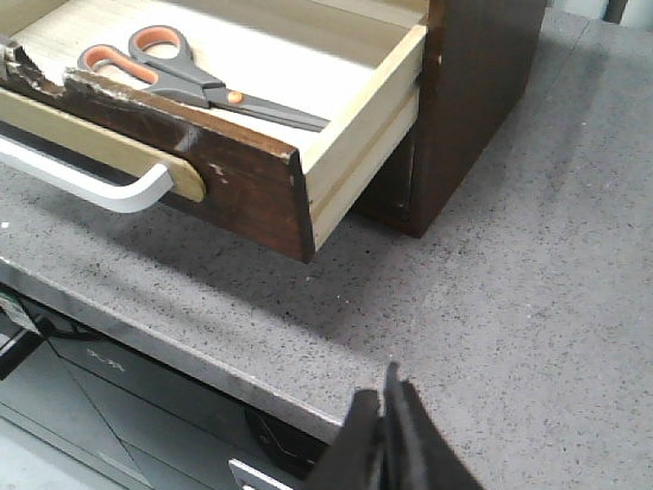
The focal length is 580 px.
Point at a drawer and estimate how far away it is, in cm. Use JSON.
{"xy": [339, 60], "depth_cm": 42.3}
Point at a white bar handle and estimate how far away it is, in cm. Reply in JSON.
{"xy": [133, 196], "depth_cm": 30.3}
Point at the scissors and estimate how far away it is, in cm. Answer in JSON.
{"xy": [175, 77], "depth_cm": 39.5}
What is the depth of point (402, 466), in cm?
8.4
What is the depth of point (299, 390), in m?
0.395
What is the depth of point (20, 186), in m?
0.512
